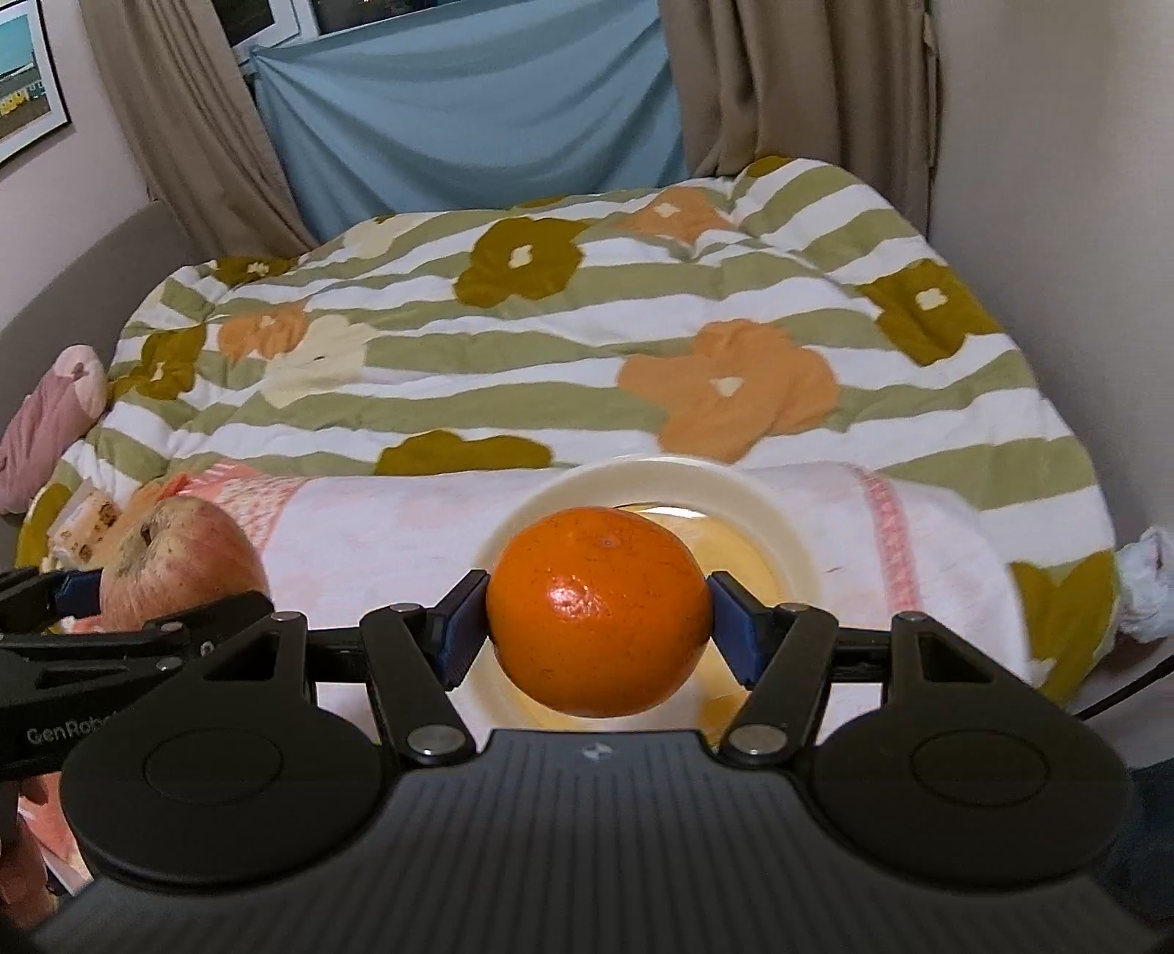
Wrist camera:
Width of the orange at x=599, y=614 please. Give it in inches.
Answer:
About 2.0 inches
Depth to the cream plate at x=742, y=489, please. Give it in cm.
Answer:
About 30.9 centimetres
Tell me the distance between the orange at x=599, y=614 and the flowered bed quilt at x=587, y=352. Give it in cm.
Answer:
About 67.6 centimetres
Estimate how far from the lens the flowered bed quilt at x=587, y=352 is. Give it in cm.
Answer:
About 76.4 centimetres
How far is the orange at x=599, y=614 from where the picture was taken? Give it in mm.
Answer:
About 112 millimetres
